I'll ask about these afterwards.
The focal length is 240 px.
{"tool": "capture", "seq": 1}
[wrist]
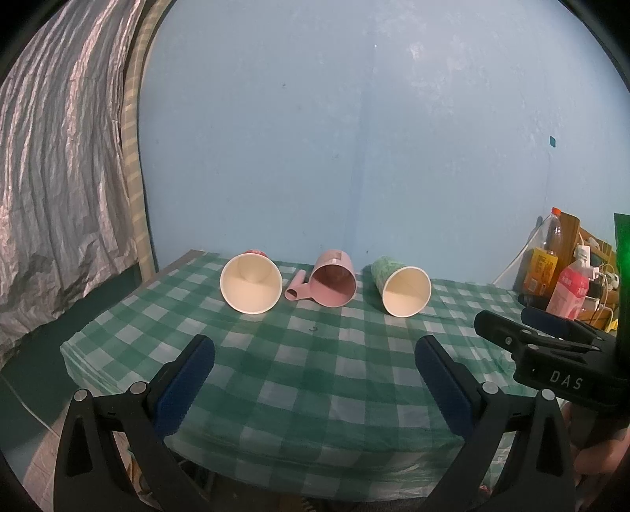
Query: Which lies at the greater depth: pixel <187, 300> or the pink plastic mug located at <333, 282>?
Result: the pink plastic mug located at <333, 282>
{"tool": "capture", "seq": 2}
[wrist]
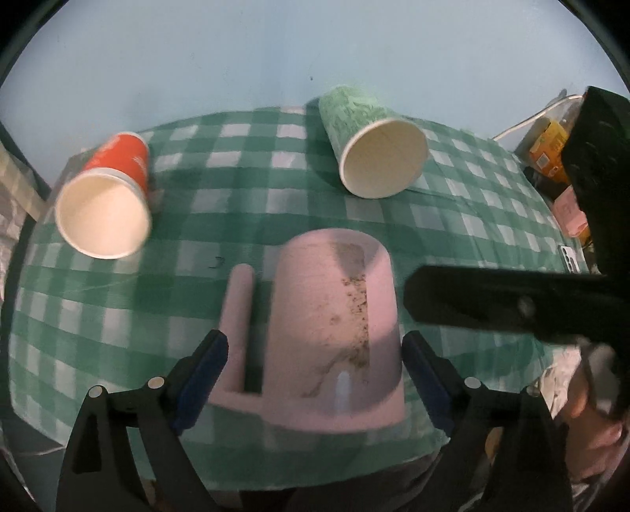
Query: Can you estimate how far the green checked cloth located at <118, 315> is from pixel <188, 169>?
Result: 6 inches
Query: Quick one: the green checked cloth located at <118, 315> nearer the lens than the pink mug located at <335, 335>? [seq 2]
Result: no
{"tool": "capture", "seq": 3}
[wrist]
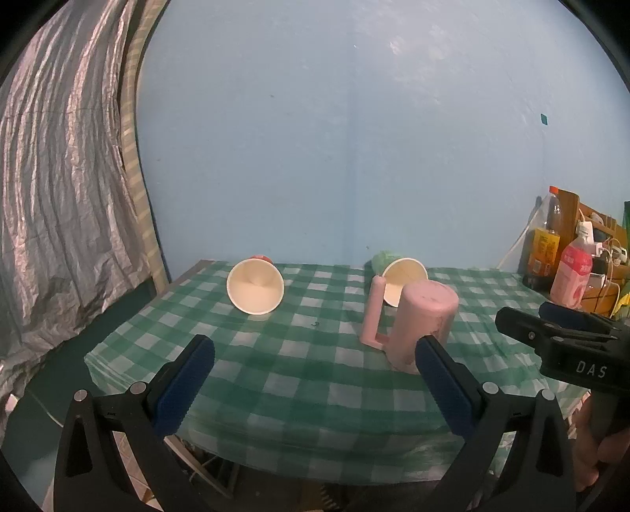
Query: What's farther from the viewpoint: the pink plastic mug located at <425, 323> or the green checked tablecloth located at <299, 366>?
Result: the green checked tablecloth
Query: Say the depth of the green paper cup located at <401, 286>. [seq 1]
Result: 17 inches
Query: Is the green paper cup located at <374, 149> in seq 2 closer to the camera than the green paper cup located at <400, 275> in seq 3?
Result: yes
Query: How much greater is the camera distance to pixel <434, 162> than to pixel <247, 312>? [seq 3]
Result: 3 inches
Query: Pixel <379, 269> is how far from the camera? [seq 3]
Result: 16 inches
